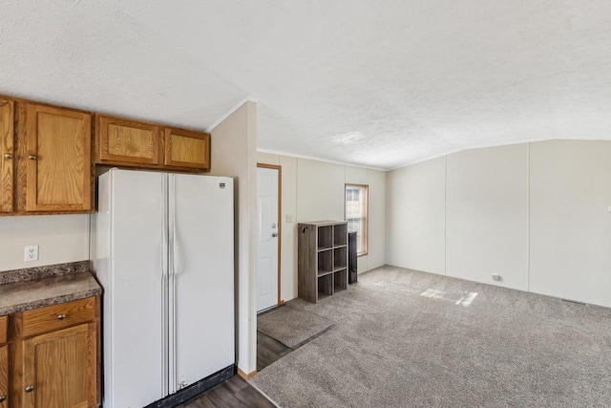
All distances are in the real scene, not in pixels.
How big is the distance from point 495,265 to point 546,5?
4361 mm

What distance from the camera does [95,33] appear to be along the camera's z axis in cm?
141

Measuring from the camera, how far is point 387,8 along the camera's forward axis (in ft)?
4.58

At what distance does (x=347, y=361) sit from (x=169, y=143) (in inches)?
103

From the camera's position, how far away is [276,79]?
204 cm

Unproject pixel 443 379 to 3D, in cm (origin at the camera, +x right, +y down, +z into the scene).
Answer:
(117, 148, 224)

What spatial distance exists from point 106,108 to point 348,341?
3.10m

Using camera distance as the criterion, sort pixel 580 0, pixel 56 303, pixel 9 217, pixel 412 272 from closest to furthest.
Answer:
pixel 580 0
pixel 56 303
pixel 9 217
pixel 412 272

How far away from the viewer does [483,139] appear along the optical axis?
13.6ft

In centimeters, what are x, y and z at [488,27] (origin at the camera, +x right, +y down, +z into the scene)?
(107, -103, 155)

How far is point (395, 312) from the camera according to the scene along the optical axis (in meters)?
3.56

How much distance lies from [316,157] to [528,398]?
3.57m

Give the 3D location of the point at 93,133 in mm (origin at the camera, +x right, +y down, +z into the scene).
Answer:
(-1687, -561, 2104)

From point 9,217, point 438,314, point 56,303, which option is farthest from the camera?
point 438,314

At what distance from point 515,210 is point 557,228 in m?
0.57

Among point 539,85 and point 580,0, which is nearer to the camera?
point 580,0

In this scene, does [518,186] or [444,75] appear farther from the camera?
[518,186]

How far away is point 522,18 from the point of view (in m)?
1.48

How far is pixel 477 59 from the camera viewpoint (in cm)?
188

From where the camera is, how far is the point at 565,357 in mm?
2561

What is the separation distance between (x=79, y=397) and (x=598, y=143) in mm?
6402

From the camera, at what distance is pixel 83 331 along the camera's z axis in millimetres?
1771

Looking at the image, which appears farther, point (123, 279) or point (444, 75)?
point (444, 75)
